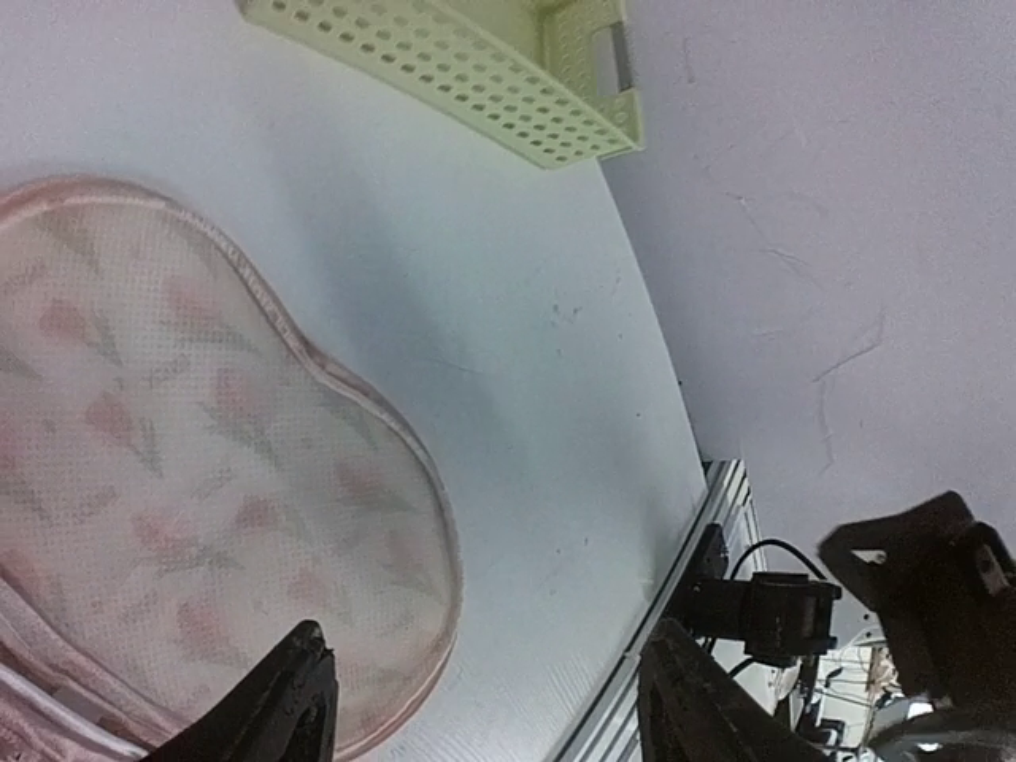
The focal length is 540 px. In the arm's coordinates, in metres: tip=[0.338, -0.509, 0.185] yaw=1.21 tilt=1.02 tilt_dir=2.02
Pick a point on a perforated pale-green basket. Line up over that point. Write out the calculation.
Perforated pale-green basket: at (505, 67)
Spot straight below the gripper: (203, 552)
Gap right in the image ≈ 0.108 m
Gap up in the image ≈ 0.268 m
Image right, in the arm's axes = (cos(yaw), sin(yaw)) = (cos(1.21), sin(1.21)) = (0.353, 0.936)
Image up, in the arm's axes = (-sin(yaw), cos(yaw)) = (-0.936, 0.353)
Move = gap right × image right + gap up × image up = 0.108 × (0.353, 0.936) + 0.268 × (-0.936, 0.353) = (-0.213, 0.196) m
Target = tip + move = (0.338, -0.509) + (-0.213, 0.196) = (0.125, -0.313) m
Length of the move = √((-0.213)² + 0.196²) = 0.289 m
Lined up already (within 0.02 m)? 0.289 ≥ 0.02, so no
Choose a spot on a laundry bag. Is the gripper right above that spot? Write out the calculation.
Laundry bag: at (210, 488)
Spot straight below the gripper: (203, 552)
Gap right in the image ≈ 0.003 m
Gap up in the image ≈ 0.028 m
Image right, in the arm's axes = (cos(yaw), sin(yaw)) = (cos(1.21), sin(1.21)) = (0.353, 0.936)
Image up, in the arm's axes = (-sin(yaw), cos(yaw)) = (-0.936, 0.353)
Move = gap right × image right + gap up × image up = 0.003 × (0.353, 0.936) + 0.028 × (-0.936, 0.353) = (-0.025, 0.013) m
Target = tip + move = (0.338, -0.509) + (-0.025, 0.013) = (0.313, -0.496) m
Length of the move = √((-0.025)² + 0.013²) = 0.028 m
Lined up (within 0.02 m)? 0.028 ≥ 0.02, so no
